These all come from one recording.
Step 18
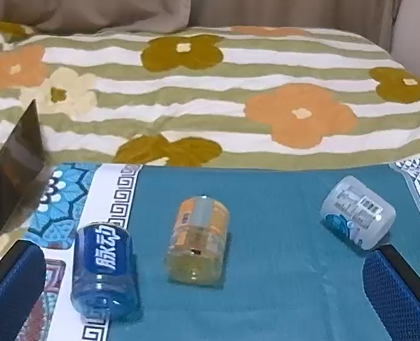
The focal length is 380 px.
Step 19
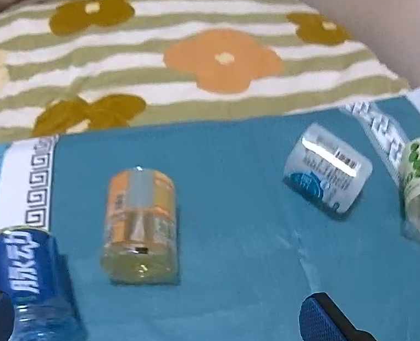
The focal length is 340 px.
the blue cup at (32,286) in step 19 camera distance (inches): 8.0
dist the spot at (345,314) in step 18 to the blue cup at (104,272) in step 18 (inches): 10.0
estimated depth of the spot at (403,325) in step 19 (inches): 10.4
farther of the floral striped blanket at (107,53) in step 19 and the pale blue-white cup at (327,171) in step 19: floral striped blanket
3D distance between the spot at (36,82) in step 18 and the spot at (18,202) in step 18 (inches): 20.5
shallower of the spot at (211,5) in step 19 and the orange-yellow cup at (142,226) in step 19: orange-yellow cup at (142,226) in step 19
